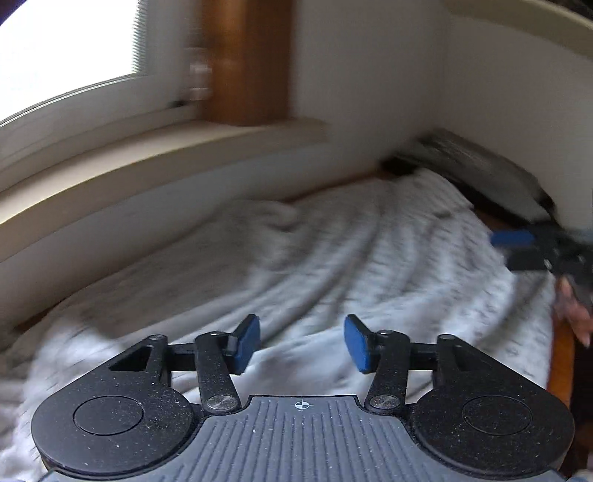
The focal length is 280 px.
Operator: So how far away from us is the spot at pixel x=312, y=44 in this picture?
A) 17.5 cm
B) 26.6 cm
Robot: B
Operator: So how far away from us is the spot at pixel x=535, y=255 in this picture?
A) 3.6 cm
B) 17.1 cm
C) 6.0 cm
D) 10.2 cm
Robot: B
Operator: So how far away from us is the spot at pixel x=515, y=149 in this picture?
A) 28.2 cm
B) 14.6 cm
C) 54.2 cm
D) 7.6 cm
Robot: C
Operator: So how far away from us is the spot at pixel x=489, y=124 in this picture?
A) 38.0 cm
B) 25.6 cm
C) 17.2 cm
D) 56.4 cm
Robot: D
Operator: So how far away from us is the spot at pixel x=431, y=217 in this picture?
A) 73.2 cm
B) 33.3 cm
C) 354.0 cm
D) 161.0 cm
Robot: B
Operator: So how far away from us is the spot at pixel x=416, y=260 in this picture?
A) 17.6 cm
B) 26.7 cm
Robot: B
